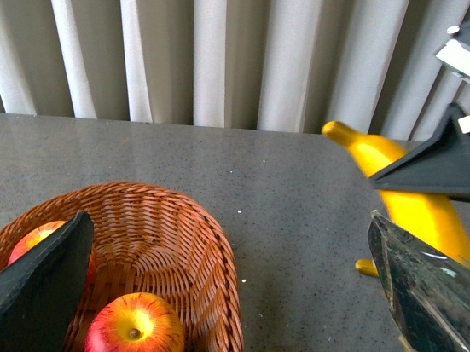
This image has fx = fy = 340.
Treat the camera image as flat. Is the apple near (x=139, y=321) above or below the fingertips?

The apple near (x=139, y=321) appears below the fingertips in the camera image.

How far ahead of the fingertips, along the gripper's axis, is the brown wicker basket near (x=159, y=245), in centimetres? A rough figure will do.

Approx. 21 centimetres.

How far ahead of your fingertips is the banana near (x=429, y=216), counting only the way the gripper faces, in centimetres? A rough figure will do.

8 centimetres.

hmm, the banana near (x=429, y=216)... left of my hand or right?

Right, judging by the image.

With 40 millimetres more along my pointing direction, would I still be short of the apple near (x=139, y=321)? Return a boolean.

True

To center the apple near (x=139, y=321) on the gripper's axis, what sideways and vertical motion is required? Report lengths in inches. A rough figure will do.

Aligning the claw with the apple near (x=139, y=321) in the gripper's frame takes 2 inches to the left and 6 inches down.

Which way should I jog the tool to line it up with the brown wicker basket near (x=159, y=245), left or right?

left

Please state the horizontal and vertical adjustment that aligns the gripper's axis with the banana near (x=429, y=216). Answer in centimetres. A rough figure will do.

The gripper should go 13 centimetres to the right and 6 centimetres down.

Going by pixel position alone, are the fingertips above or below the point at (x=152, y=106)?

The fingertips appear below the point at (x=152, y=106) in the image.

